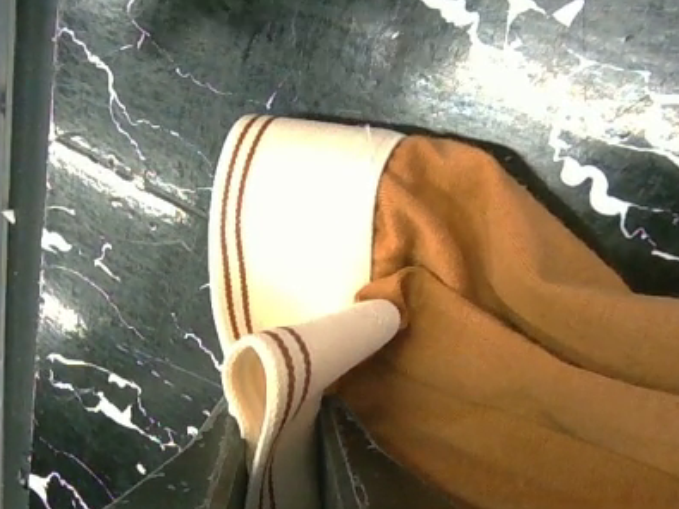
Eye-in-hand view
[request] Estimate the distance between the camera and point (330, 16).
[reply] About 14.1 cm from the camera.
[request] Depth of point (176, 105) minus depth of point (372, 86)?
[reply] It's 2.7 cm deeper.
[request] Which is closer to the camera if you compare point (437, 98) and point (97, 356)?
[reply] Point (437, 98).
[request] I'm wondering how far point (372, 86) is from point (97, 356).
[reply] ~12.5 cm
[request] Which one's further back, point (483, 427) or point (62, 318)?
[reply] The farther one is point (62, 318).
